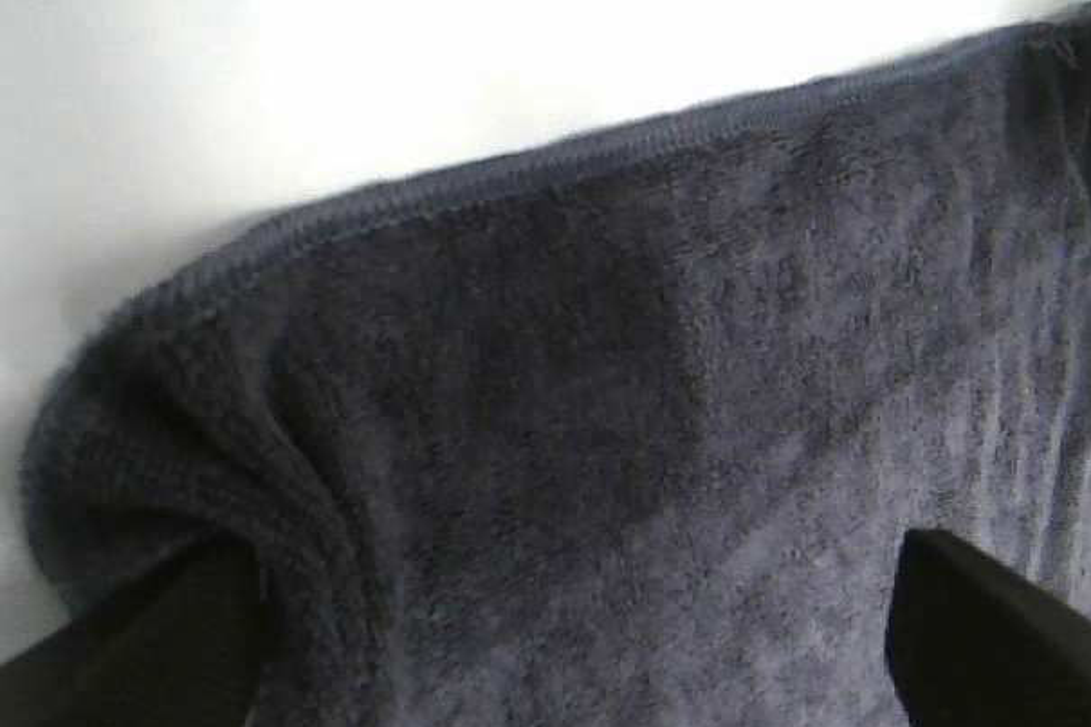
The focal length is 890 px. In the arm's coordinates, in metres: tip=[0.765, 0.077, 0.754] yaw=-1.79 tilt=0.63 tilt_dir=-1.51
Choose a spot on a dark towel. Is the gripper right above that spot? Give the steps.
Dark towel: at (574, 430)
Spot straight below the gripper: (465, 527)
Gap right in the image ≈ 0.022 m
Gap up in the image ≈ 0.013 m
Image right, in the arm's axes = (cos(yaw), sin(yaw)) = (cos(-1.79), sin(-1.79)) = (-0.217, -0.976)
Image up, in the arm's axes = (-sin(yaw), cos(yaw)) = (0.976, -0.217)
Move = gap right × image right + gap up × image up = 0.022 × (-0.217, -0.976) + 0.013 × (0.976, -0.217) = (0.008, -0.024) m
Target = tip + move = (0.765, 0.077) + (0.008, -0.024) = (0.773, 0.053) m
Length of the move = √(0.008² + (-0.024)²) = 0.025 m
Lined up (within 0.02 m)? 0.025 ≥ 0.02, so no
